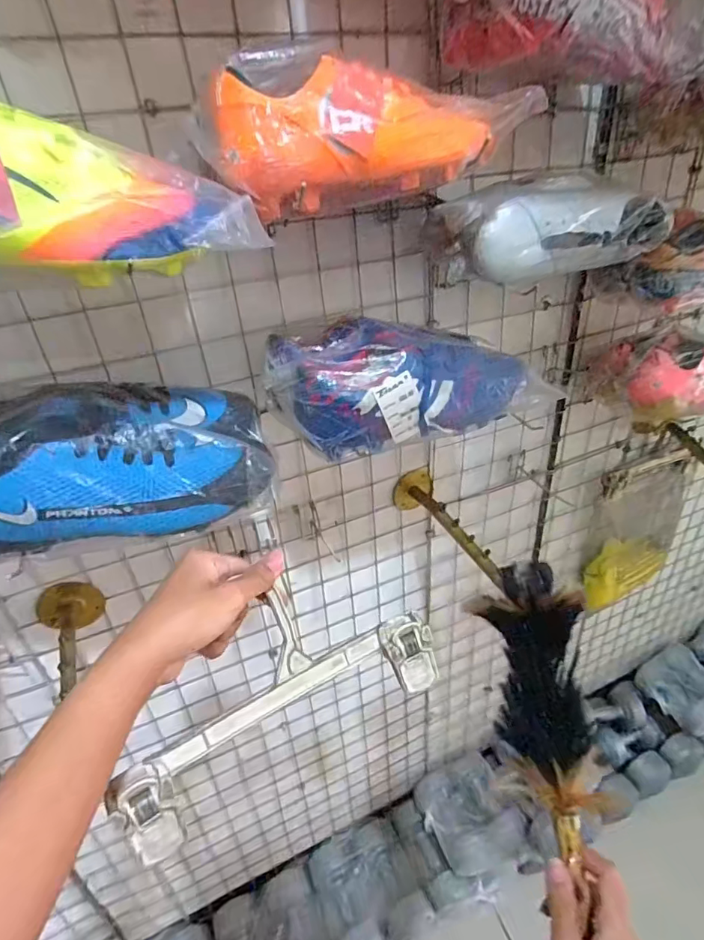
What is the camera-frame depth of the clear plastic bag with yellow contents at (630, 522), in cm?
103.8
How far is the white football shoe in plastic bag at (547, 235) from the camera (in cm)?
52.8
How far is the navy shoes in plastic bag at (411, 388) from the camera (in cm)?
50.5
